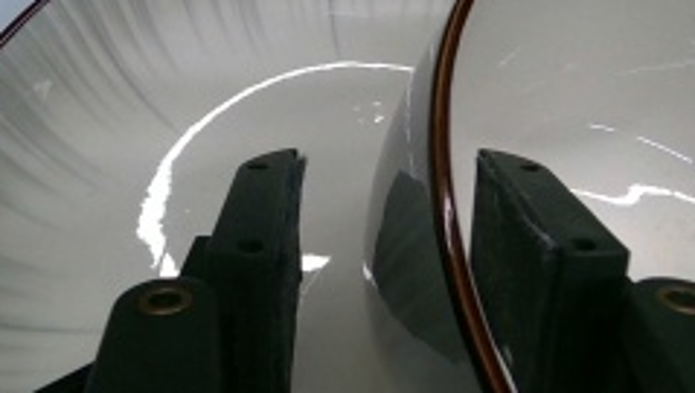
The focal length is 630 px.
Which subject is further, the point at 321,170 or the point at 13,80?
the point at 321,170

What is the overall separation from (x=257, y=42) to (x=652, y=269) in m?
0.101

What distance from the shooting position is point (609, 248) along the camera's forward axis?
0.230 ft

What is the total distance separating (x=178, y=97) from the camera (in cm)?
13.4

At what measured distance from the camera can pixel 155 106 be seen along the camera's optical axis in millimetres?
131

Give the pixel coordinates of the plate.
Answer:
(91, 147)

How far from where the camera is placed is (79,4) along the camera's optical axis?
11.7 centimetres

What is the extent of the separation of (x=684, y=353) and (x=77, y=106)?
10.7cm

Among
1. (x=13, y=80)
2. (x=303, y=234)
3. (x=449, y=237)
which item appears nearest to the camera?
(x=449, y=237)

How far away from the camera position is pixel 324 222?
0.446 ft

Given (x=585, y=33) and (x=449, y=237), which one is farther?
(x=585, y=33)

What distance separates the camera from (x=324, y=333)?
0.412 feet

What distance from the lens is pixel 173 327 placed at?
6.3 cm

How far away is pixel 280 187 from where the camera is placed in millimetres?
85

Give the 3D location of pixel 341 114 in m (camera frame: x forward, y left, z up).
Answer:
(0.148, 0.001, 0.019)

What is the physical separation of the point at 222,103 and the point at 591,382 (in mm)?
96

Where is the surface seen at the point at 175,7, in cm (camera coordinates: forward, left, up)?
(13.2, 3.6, 3.9)

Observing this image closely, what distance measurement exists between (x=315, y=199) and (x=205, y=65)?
1.49 inches
